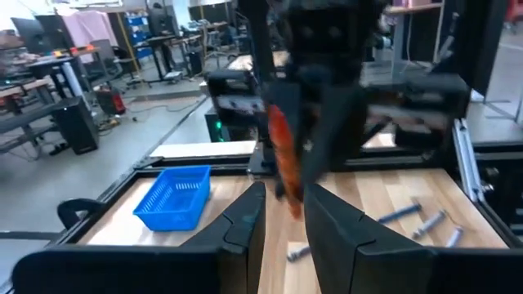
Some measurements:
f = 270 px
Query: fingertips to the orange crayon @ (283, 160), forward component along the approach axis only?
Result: 2.8 cm more.
